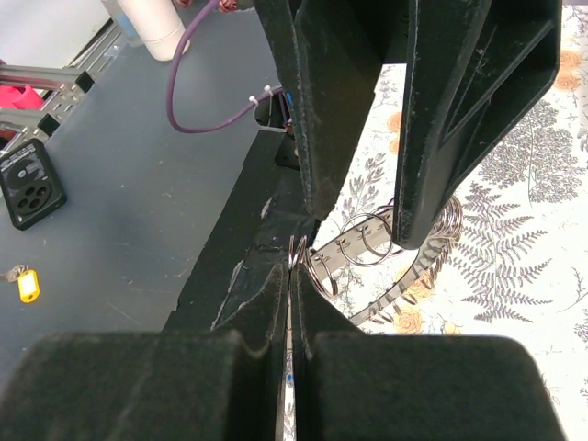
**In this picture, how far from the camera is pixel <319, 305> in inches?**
Approximately 3.8 in

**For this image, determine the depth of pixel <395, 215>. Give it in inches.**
Approximately 4.7 in

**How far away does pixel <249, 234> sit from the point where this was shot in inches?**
Approximately 16.9 in

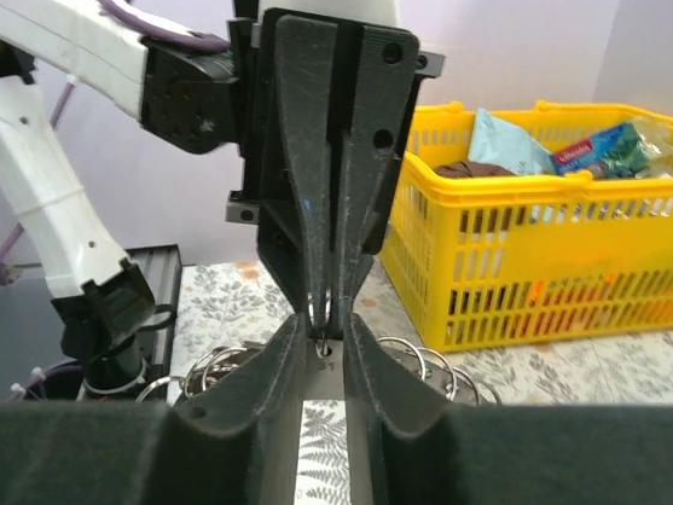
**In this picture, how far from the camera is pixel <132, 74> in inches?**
Approximately 11.8 in

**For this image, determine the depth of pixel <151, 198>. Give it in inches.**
Approximately 30.3 in

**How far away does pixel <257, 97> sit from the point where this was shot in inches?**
Approximately 7.6 in

